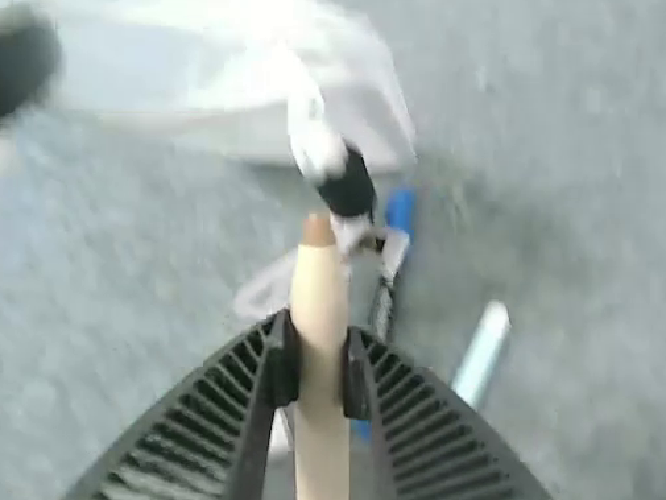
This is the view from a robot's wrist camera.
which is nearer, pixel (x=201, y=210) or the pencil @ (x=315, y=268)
That's the pencil @ (x=315, y=268).
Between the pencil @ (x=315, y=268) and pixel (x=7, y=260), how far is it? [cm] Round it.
Looks like 33 cm.
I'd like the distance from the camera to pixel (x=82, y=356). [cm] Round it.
34 cm from the camera.
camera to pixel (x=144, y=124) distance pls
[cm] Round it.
I'd estimate 22 cm.
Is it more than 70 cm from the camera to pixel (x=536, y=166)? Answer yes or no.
No.
